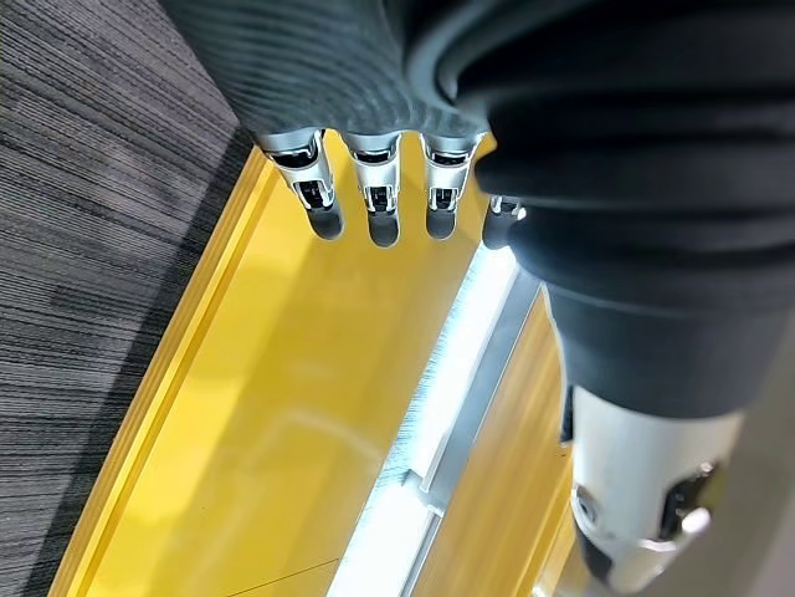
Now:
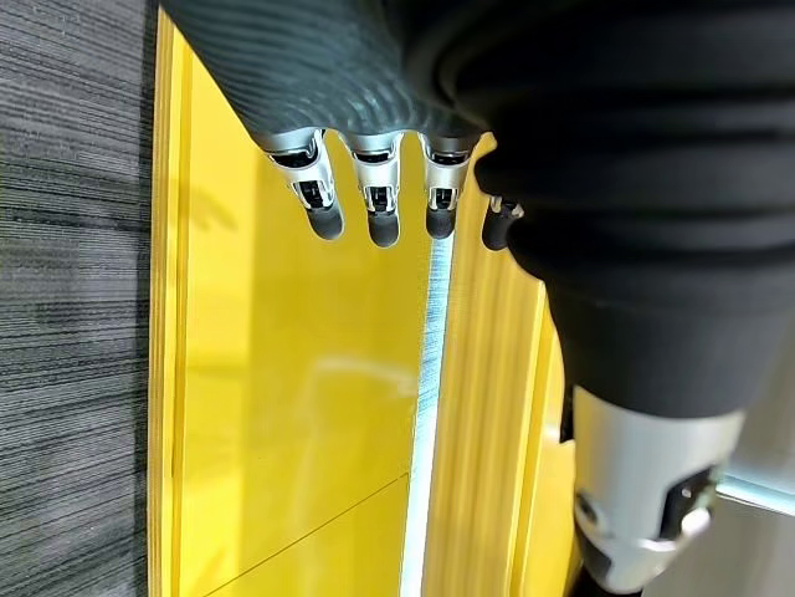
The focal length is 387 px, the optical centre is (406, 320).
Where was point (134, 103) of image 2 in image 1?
[223, 140]
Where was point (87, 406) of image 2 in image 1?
[59, 394]
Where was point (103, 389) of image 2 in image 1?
[81, 383]
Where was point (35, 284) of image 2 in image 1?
[65, 267]
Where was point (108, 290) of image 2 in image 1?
[129, 291]
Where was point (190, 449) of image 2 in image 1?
[143, 481]
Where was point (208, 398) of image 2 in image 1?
[181, 435]
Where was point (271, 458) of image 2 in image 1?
[215, 509]
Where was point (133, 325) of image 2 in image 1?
[136, 329]
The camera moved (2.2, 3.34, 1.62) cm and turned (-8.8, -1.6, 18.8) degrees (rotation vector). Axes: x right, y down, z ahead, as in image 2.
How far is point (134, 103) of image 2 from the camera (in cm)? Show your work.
In image 1: (223, 140)
Lens distortion: small
Without the rotation = (223, 140) rotated by (8.8, 1.6, -18.8) degrees = (162, 140)
Shift in y = 140 - 103 = 37 px
Pixels from centre = 140 - 320 = -180 px
Depth = (focal length * move down - pixels from centre * move ahead) / shift = (387 * 3.34 - (-180) * 1.62) / 37 = (1292.58 - (-291.6)) / 37 = 1584.18 / 37 = 42.8 cm
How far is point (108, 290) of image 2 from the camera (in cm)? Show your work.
In image 1: (129, 291)
Lens distortion: small
Without the rotation = (129, 291) rotated by (8.8, 1.6, -18.8) degrees = (139, 321)
Shift in x = 139 - 108 = 31 px
Pixels from centre = 139 - 406 = -267 px
Depth = (focal length * move right - pixels from centre * move ahead) / shift = (387 * 2.2 - (-267) * 1.62) / 31 = (851.4 - (-432.54)) / 31 = 1283.94 / 31 = 41.4 cm
